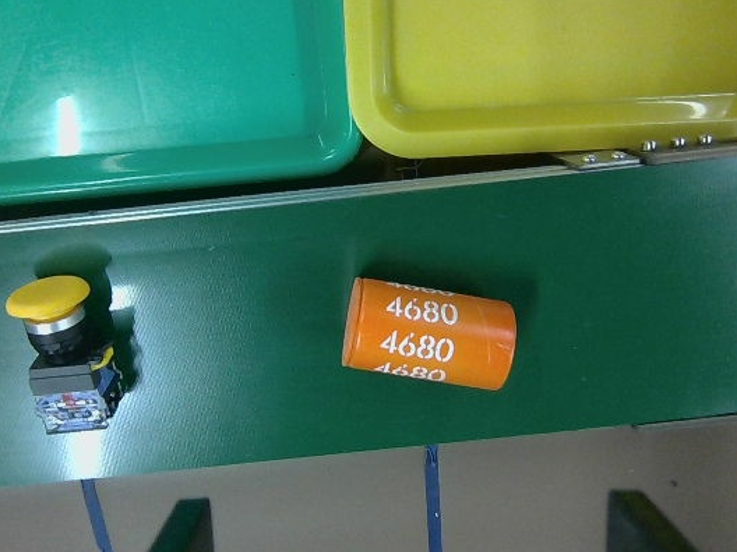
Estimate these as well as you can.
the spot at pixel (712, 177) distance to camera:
33 centimeters
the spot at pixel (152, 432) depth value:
36 centimeters
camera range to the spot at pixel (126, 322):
34 centimeters
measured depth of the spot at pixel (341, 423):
37 centimeters
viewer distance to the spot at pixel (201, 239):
33 centimeters
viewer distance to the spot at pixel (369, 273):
34 centimeters
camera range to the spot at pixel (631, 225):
34 centimeters
